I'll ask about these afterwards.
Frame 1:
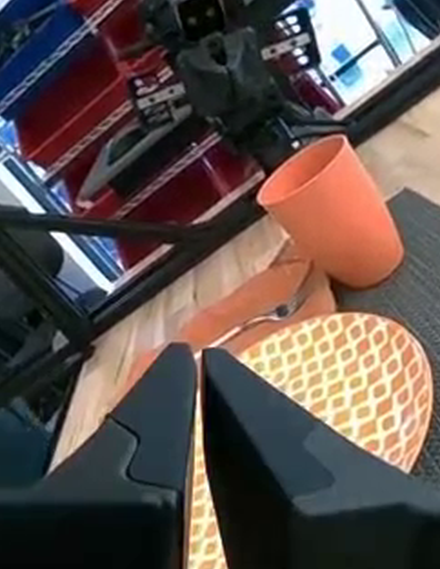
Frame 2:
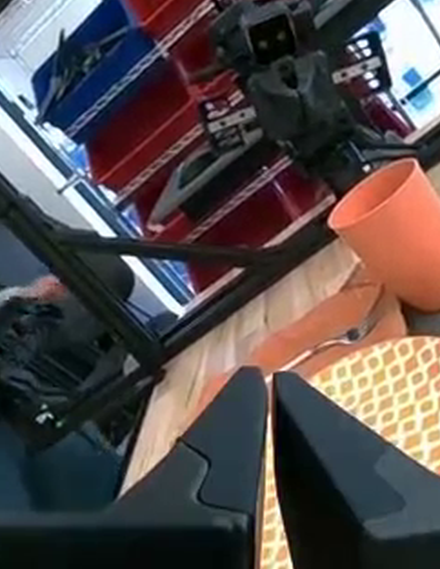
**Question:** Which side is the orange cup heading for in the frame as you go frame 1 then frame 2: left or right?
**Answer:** Right.

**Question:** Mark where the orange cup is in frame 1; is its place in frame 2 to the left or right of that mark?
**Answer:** Right.

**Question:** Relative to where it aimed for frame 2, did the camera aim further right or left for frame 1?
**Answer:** Right.

